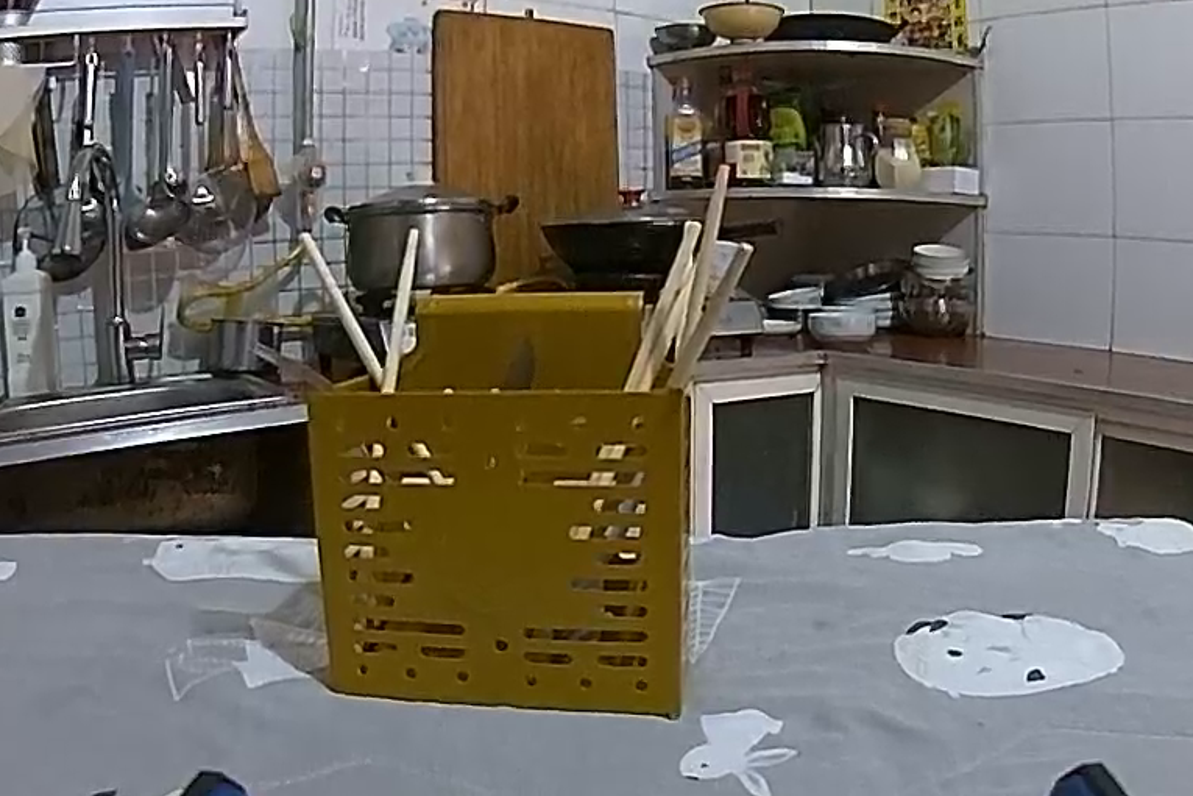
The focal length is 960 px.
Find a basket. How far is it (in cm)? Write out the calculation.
Position in the image: (506, 540)
Endpoints: (320, 549), (687, 553)
Apparent span = √((687 - 320)² + (553 - 549)²) = 367 px
True span ≈ 15.2 cm
Distance = focal length · true span / apparent span = 960 · 15.2 / 367 = 39.8 cm
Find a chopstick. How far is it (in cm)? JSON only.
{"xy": [403, 314], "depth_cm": 44.2}
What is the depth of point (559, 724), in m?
0.371
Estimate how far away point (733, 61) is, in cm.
197.5
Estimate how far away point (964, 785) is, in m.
0.318
